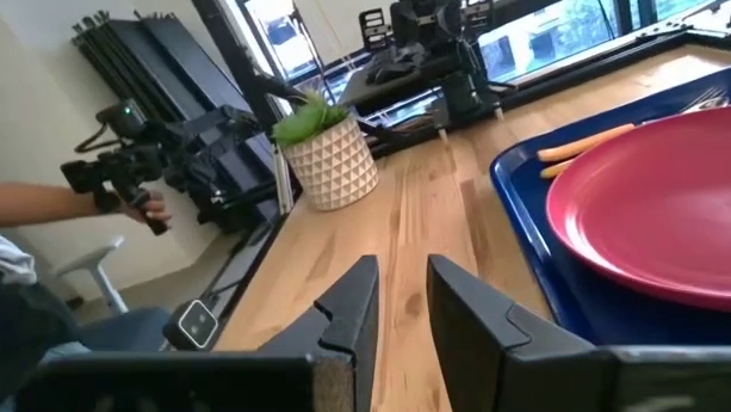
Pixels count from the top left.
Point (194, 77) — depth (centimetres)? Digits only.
264.8
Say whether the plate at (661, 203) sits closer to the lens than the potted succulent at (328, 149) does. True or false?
true
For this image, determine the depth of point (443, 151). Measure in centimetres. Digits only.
67.4
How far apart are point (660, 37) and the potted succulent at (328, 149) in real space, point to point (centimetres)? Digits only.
59.4
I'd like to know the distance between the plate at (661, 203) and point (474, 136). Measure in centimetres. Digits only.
37.0
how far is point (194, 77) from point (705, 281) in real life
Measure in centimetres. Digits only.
292.4
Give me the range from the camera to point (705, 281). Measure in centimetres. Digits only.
25.2
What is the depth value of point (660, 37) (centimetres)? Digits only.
64.4
